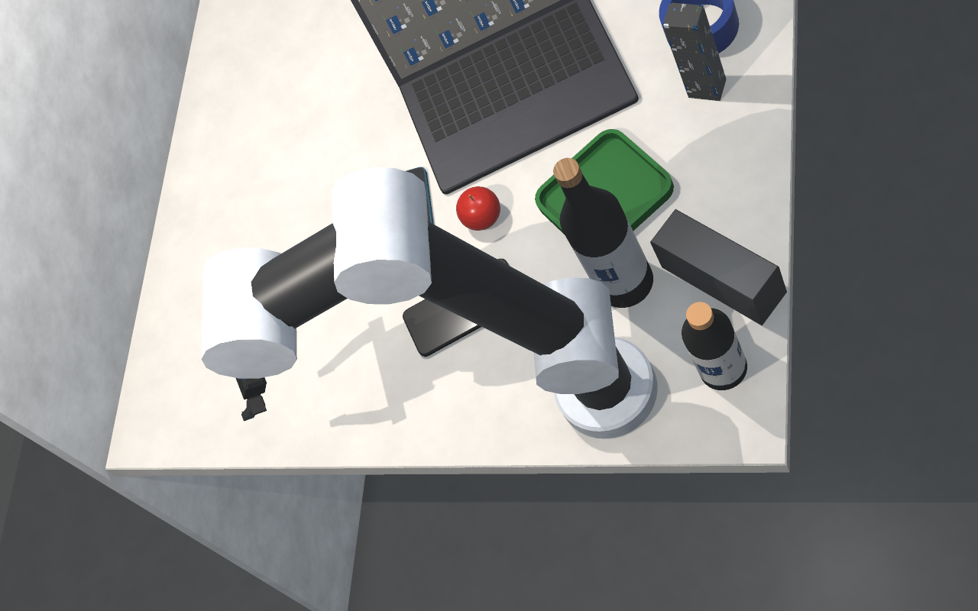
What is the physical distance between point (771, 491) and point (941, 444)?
0.305 meters

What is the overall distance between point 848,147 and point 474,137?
1.095 m

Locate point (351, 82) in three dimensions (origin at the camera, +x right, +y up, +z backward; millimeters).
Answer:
(-204, 329, -2306)

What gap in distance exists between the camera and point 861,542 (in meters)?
2.690

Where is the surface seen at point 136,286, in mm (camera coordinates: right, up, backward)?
(-508, 27, -2251)

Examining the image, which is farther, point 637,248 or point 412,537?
point 412,537

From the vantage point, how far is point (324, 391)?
2101mm

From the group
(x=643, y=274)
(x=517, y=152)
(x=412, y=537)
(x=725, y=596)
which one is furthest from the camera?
(x=412, y=537)

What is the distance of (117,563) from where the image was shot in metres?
3.117

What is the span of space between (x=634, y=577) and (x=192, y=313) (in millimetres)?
1005

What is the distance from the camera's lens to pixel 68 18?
211.0 centimetres

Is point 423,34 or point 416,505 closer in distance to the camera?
point 423,34

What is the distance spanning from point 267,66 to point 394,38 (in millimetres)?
252

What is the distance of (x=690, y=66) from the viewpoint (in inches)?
80.35

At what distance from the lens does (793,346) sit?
9.437 feet

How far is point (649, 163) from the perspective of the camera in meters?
2.079

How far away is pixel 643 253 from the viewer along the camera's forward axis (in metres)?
1.980
